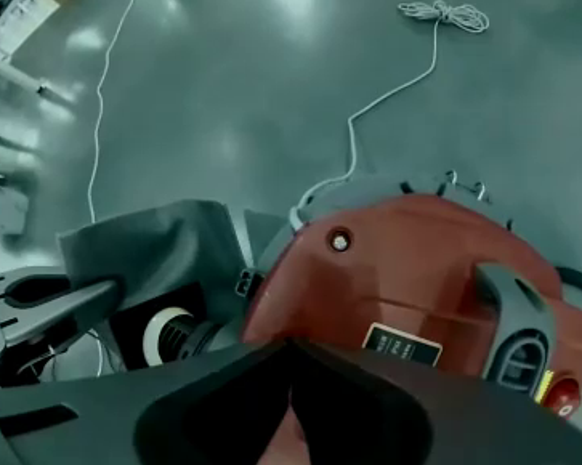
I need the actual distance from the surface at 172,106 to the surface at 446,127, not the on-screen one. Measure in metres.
about 0.763 m
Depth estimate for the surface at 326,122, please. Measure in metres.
about 0.553 m
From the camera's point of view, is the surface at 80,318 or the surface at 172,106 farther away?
the surface at 172,106
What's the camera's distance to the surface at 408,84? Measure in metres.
about 0.525 m
